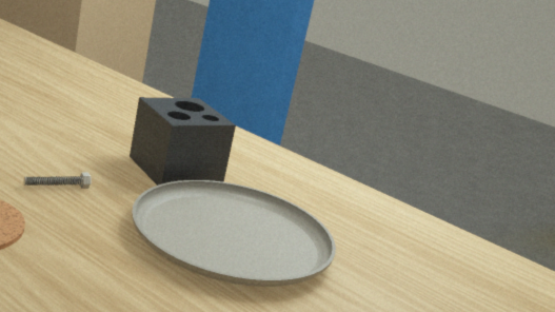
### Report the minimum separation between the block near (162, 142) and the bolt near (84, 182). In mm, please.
65

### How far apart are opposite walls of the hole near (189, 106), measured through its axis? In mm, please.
29

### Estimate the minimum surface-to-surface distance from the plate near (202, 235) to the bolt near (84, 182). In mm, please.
49

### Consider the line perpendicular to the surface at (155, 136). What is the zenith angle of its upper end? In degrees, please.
90

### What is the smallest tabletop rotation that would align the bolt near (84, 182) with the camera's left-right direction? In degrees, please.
30

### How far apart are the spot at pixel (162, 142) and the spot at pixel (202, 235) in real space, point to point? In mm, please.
110

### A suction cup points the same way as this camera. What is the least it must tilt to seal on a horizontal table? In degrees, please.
70

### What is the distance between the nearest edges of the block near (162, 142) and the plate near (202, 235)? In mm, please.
12

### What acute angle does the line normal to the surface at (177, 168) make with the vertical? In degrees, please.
90

